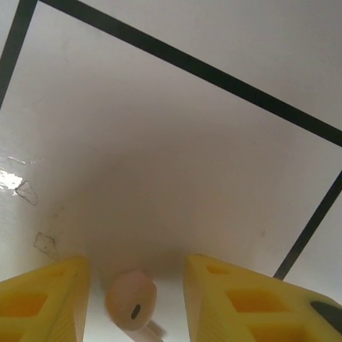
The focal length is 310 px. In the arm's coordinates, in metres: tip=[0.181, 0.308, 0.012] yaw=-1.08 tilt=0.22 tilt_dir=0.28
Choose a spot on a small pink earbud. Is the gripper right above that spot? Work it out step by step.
Small pink earbud: pixel (131, 302)
Where the gripper would land: (136, 271)
Error right in the image ~ -0.002 m
Error up in the image ~ -0.006 m
Image right, in the arm's axes = (cos(yaw), sin(yaw)) = (cos(-1.08), sin(-1.08)) = (0.471, -0.882)
Image up, in the arm's axes = (-sin(yaw), cos(yaw)) = (0.882, 0.471)
Move = error right * image right + error up * image up = -0.002 * (0.471, -0.882) + (-0.006) * (0.882, 0.471) = (-0.006, -0.001) m
New position = tip + move = (0.181, 0.308) + (-0.006, -0.001) = (0.175, 0.307) m
Distance to move = sqrt((-0.006)**2 + (-0.001)**2) = 0.006 m
Lined up (within 0.02 m)? 0.006 < 0.02, so yes
